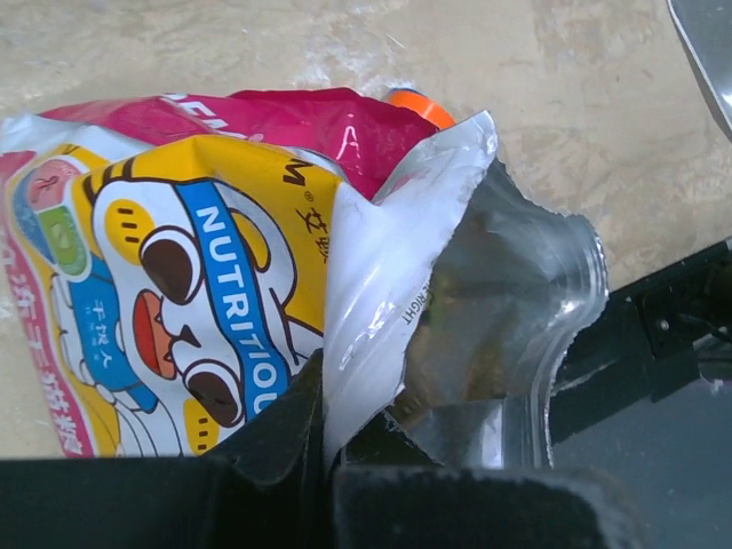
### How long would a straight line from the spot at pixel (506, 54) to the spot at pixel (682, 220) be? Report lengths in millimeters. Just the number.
253

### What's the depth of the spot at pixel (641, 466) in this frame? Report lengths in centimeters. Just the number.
49.9

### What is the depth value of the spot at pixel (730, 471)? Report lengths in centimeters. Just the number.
53.6

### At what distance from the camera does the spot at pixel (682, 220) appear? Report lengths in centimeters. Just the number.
50.3

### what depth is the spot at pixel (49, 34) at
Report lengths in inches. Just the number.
13.2

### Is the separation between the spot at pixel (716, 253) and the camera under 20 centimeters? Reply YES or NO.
NO

